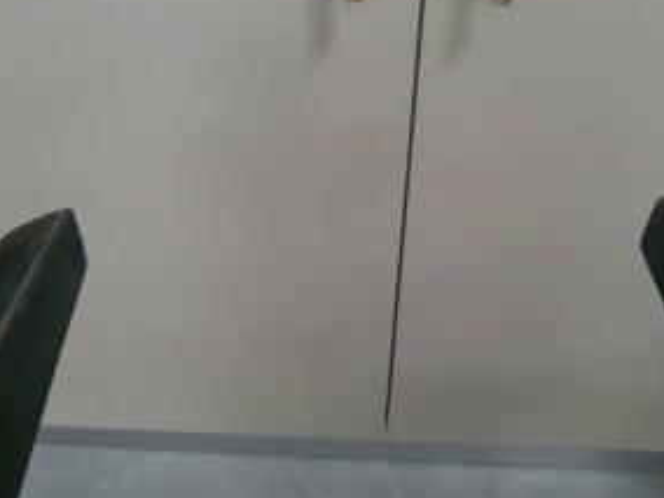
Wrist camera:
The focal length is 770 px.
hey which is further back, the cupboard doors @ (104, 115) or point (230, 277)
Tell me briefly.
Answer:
I'd go with point (230, 277).
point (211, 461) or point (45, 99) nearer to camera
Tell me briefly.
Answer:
The nearer one is point (45, 99).
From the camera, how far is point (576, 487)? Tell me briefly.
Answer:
I'd say 0.866 m.
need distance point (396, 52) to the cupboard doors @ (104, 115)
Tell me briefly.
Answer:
Roughly 0.201 m.
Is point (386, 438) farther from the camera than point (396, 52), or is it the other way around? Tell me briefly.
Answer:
My answer is point (386, 438).
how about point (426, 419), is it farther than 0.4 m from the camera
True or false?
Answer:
True.
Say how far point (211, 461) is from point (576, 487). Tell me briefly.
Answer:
They're about 0.423 m apart.
